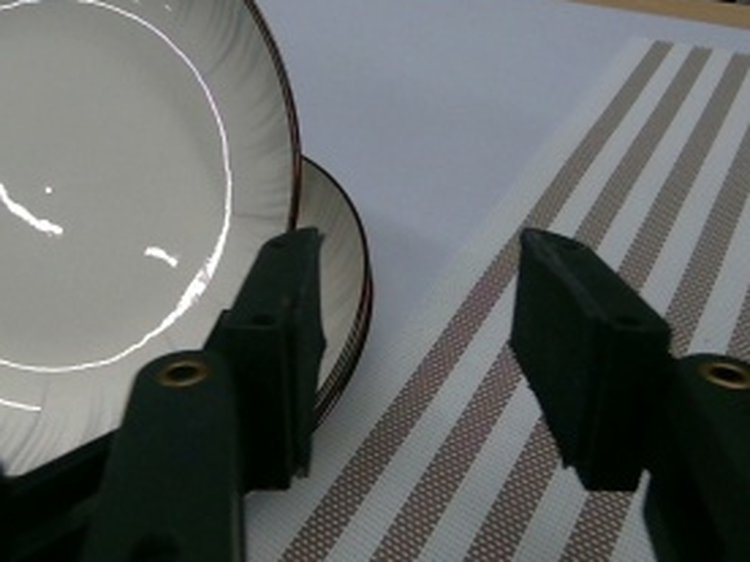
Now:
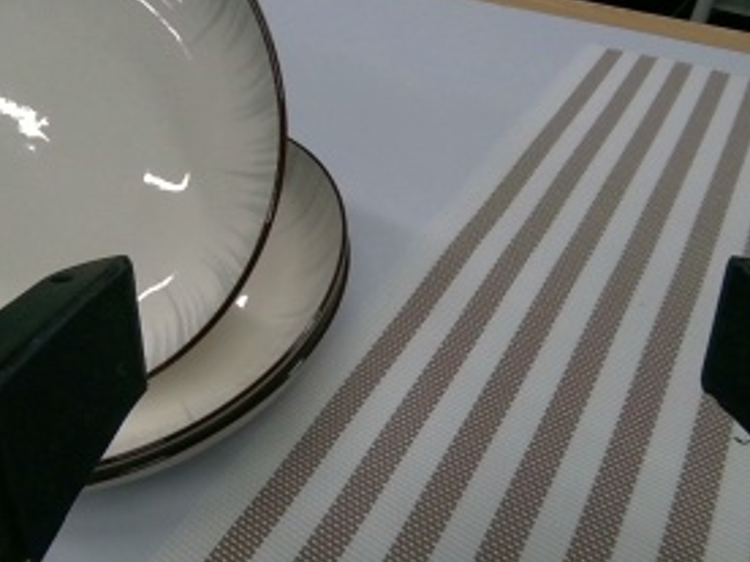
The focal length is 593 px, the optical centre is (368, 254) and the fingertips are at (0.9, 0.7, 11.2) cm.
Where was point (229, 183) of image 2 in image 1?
[242, 226]
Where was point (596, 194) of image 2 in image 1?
[654, 199]
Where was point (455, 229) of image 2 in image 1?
[499, 242]
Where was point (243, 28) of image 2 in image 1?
[256, 57]
